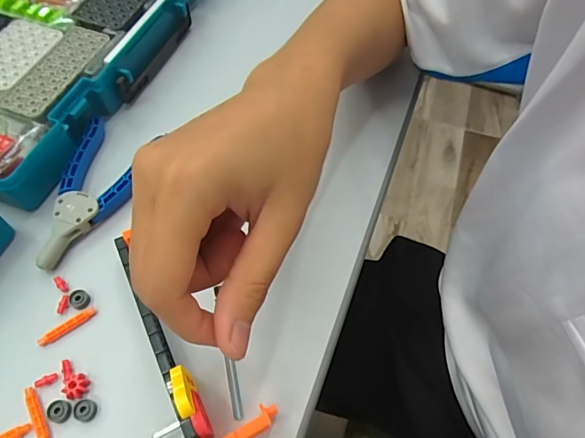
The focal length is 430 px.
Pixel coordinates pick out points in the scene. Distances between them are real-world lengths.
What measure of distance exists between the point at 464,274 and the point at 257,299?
24.3cm

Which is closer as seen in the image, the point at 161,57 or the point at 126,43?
the point at 126,43

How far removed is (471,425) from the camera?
0.40 meters

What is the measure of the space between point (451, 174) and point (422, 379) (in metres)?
0.82

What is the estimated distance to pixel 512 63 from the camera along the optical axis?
0.994 ft

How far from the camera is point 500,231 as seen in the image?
320mm

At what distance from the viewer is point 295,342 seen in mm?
284

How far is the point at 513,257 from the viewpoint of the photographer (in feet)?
0.93

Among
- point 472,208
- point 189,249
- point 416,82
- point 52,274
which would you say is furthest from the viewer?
point 416,82

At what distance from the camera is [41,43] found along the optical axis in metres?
0.36

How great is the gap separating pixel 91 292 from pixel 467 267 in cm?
28.9

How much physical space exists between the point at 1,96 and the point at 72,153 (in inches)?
2.62

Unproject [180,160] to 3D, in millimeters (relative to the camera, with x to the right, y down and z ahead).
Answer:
(-41, -21, 158)

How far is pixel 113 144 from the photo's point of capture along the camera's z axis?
1.199 ft

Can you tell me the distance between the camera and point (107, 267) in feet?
1.00

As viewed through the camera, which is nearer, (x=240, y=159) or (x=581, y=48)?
(x=240, y=159)

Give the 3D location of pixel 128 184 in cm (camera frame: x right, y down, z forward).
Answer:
(-12.4, -2.6, 32.6)

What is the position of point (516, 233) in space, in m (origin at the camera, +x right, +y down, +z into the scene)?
(0.145, 0.009, 0.280)

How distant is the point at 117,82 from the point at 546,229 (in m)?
0.33

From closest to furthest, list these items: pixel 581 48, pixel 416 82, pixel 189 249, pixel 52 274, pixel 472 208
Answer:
pixel 189 249 < pixel 581 48 < pixel 52 274 < pixel 472 208 < pixel 416 82

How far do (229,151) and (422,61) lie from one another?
24.8 cm

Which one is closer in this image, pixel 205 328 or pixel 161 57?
pixel 205 328

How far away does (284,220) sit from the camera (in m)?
0.18
